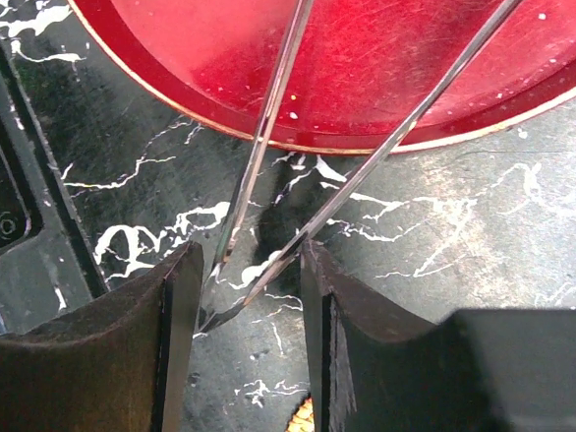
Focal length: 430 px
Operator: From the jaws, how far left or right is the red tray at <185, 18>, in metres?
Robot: left: 0.032
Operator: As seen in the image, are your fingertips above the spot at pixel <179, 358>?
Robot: yes
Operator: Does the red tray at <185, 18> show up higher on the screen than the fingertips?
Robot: yes
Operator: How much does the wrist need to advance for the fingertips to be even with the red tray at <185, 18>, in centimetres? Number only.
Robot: 11.4
